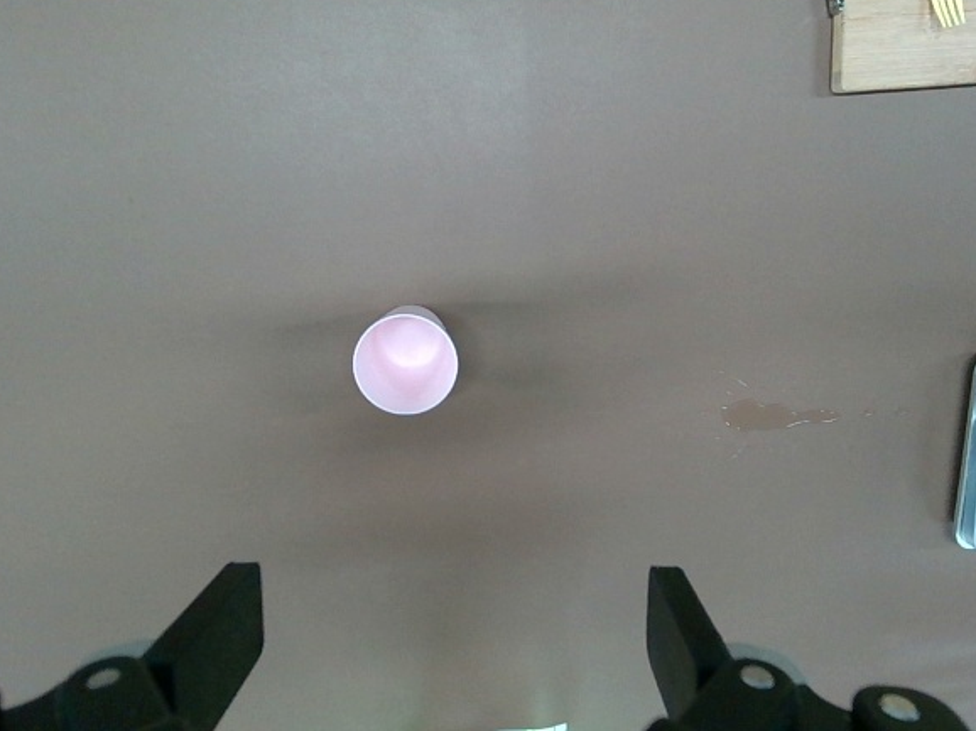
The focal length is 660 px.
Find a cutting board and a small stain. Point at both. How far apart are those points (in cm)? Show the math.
Cutting board: pixel (890, 43), depth ≈ 52.1 cm
Small stain: pixel (743, 414), depth ≈ 60.5 cm
Difference in the image plane ≈ 32.1 cm
Depth difference = 60.5 - 52.1 = 8.4 cm
Straight-line distance = sqrt(difference in the image plane^2 + depth difference^2) = sqrt(32.1^2 + 8.4^2) = 33.2 cm
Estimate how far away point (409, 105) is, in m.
0.512
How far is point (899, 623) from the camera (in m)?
0.682
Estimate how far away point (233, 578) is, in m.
0.138
